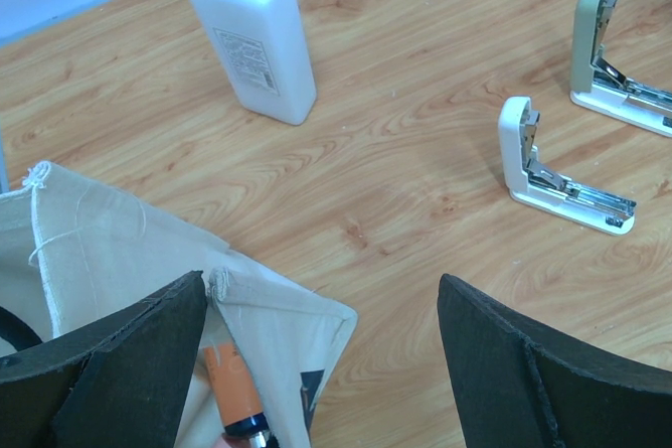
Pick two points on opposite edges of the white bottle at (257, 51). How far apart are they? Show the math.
Physical span ≈ 7.8 cm
Endpoints: (220, 60), (305, 41)
Apparent span = sqrt((305 - 220)^2 + (60 - 41)^2) = 87 px
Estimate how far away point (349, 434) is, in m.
0.357
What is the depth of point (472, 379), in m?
0.115
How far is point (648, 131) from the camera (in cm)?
41.0
